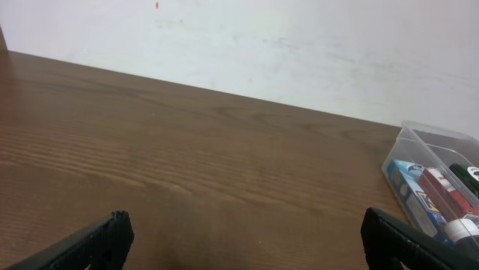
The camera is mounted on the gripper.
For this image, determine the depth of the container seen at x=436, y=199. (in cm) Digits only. 33.7
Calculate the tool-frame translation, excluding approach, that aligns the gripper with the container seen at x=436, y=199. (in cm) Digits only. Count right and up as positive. (+27.4, -15.6)
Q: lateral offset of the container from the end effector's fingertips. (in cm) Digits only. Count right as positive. +27.4
